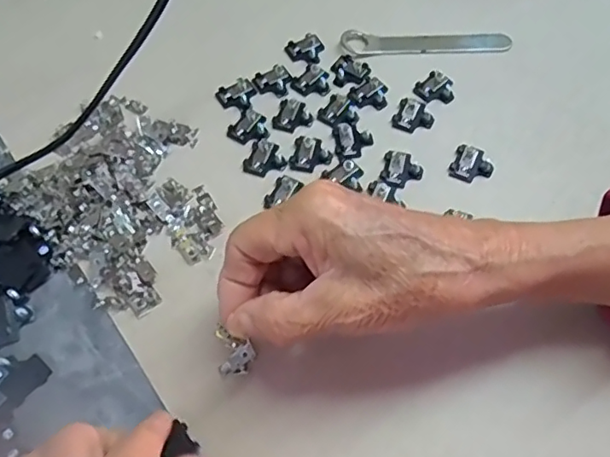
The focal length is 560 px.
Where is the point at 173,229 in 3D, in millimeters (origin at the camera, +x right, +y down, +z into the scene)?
(-74, 1, 328)

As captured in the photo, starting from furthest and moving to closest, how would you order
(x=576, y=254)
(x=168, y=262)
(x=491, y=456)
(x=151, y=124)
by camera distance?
1. (x=151, y=124)
2. (x=168, y=262)
3. (x=491, y=456)
4. (x=576, y=254)

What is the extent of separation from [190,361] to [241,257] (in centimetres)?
8.1

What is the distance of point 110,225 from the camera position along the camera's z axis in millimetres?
327

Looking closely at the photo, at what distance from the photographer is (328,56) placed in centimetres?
38.4

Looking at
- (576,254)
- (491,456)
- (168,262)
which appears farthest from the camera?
(168,262)

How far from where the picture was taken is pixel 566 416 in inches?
10.40

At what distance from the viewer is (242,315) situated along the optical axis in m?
0.24

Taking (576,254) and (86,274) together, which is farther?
(86,274)

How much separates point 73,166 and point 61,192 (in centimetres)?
1.9

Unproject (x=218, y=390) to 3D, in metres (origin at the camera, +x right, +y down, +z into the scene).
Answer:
(-0.042, 0.080, 0.281)

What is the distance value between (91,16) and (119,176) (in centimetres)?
14.9

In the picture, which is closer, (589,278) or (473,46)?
(589,278)

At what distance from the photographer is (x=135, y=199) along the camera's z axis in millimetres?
334

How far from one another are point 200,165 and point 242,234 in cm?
12.2

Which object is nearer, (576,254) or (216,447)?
(576,254)

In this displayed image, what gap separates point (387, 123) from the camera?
1.165 ft

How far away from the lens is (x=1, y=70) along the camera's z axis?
1.303 feet

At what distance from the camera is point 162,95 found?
1.236 feet

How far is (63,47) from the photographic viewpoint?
406 millimetres

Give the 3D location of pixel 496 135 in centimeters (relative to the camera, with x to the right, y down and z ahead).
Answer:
(12.2, -5.9, 34.9)

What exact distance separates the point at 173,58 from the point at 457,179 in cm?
21.4

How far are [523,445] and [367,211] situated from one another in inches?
5.41
